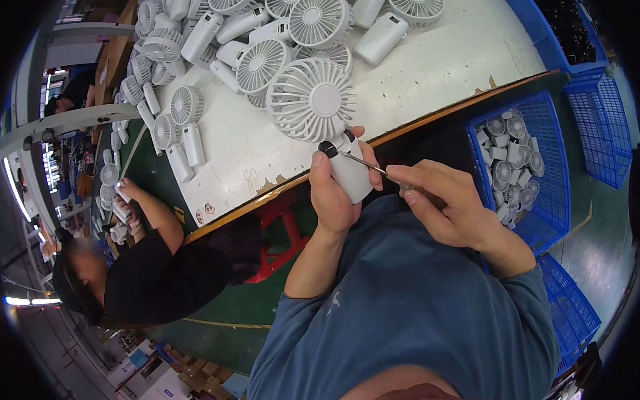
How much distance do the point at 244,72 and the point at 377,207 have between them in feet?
1.229

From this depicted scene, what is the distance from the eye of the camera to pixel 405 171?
0.650ft

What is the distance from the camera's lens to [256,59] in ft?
0.756

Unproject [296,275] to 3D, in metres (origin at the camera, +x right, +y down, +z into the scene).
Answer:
(-0.042, 0.134, 0.364)

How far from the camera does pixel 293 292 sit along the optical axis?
36.6 centimetres

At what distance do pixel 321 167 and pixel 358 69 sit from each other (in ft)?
0.613

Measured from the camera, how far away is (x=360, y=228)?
1.391 feet

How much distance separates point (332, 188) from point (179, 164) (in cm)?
39.0

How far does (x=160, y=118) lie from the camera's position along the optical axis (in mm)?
383

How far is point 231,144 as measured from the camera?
1.275ft

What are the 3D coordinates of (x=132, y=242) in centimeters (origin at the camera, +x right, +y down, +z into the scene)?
(-80.1, 18.4, 63.7)

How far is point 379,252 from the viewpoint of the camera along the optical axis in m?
0.348

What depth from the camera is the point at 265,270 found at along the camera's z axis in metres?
0.921

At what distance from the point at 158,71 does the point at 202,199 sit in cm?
36.7

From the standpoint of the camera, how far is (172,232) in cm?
51.1

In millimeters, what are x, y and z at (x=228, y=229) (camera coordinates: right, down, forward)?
(-317, 103, 695)

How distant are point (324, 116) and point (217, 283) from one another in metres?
0.704

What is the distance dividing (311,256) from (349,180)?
142mm
